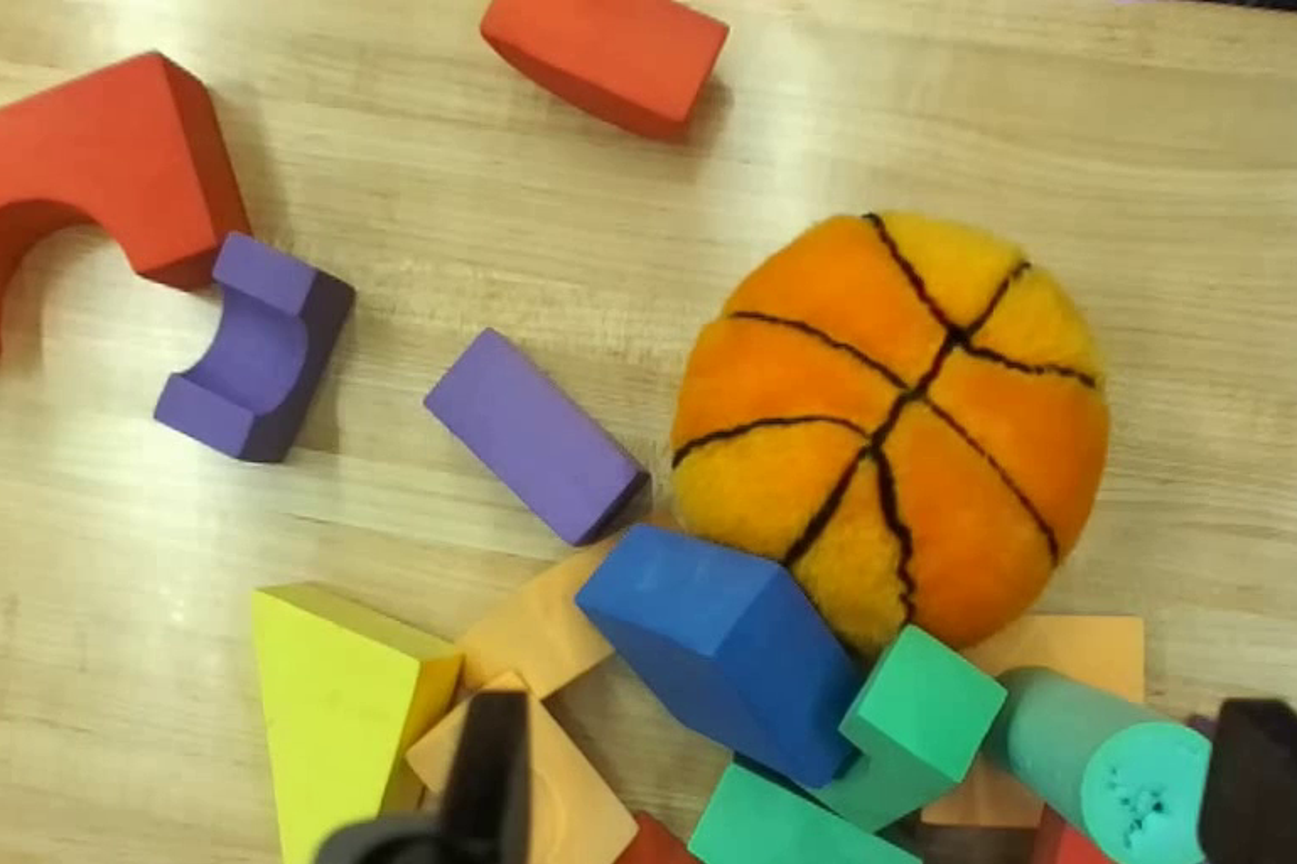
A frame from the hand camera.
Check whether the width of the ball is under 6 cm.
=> no
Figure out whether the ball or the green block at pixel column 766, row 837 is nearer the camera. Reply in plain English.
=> Between the ball and the green block at pixel column 766, row 837, the nearer to the camera turns out to be the ball.
